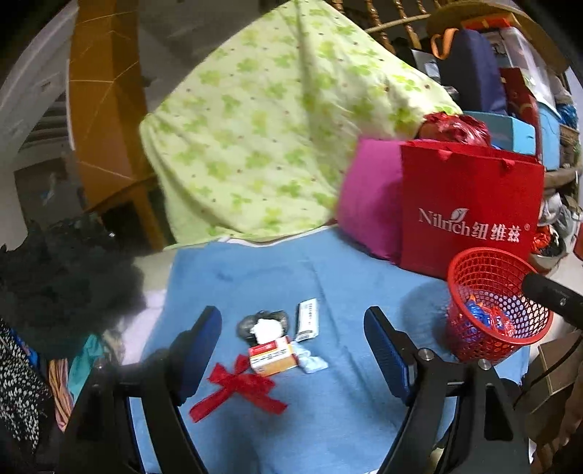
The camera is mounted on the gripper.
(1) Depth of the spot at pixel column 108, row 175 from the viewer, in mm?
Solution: 789
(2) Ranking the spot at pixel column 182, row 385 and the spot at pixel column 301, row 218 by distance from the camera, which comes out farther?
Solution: spot at pixel column 301, row 218
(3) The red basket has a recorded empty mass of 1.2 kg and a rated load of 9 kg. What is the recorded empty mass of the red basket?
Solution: 1.2 kg
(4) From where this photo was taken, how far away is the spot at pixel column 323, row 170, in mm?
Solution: 1029
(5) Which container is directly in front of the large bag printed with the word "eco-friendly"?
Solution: A red plastic basket is directly in front of the bag.
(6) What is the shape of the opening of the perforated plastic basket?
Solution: The opening of the basket is round.
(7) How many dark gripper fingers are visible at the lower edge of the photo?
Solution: Two dark gripper fingers are visible.
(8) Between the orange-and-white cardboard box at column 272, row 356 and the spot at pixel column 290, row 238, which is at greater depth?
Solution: spot at pixel column 290, row 238
